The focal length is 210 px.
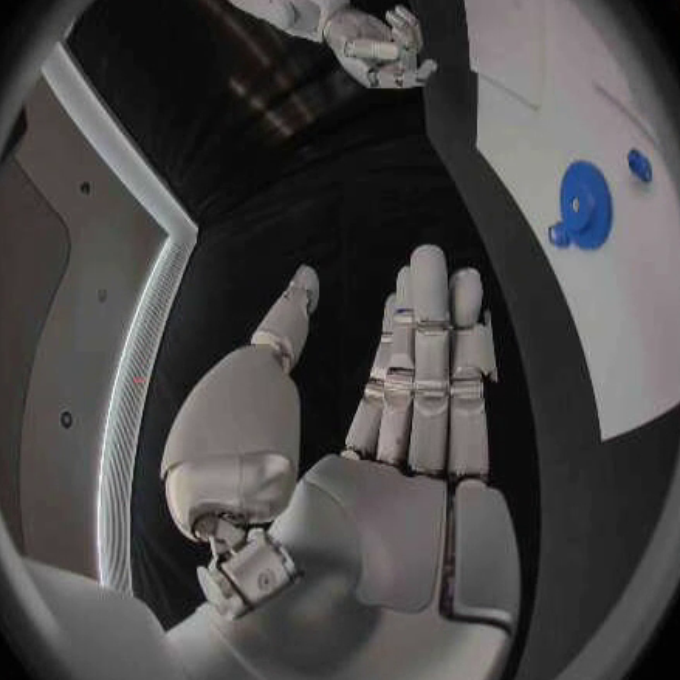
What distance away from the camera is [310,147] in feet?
3.490

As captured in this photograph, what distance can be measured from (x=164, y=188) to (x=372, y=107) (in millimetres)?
1415

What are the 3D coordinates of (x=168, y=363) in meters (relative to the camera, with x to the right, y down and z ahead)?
(-1.094, 0.123, 1.072)

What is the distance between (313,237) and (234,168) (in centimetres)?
77.4

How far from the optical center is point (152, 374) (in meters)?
1.090

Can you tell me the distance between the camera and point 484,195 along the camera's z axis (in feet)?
0.960

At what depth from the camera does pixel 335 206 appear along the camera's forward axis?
36.92 inches

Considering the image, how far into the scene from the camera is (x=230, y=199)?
1.259 meters

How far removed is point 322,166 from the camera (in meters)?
1.070

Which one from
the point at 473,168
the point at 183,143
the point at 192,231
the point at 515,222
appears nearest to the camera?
the point at 515,222

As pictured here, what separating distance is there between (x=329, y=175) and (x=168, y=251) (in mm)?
1177

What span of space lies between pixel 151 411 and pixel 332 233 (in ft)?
4.703

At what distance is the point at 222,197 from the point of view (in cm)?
123.4

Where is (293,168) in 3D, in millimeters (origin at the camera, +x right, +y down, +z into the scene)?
(-285, -858, 1127)

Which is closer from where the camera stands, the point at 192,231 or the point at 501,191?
the point at 501,191

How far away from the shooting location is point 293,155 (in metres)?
1.096

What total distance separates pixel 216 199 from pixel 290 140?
0.653m

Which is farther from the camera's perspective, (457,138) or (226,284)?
(226,284)

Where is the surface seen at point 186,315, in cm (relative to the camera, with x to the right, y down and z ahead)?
(-97.7, -12.5, 112.8)

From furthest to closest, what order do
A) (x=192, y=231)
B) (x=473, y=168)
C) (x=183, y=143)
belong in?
1. (x=192, y=231)
2. (x=183, y=143)
3. (x=473, y=168)

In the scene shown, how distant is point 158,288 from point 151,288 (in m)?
0.060

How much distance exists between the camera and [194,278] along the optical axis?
1.218 meters

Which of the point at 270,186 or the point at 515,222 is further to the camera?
the point at 270,186
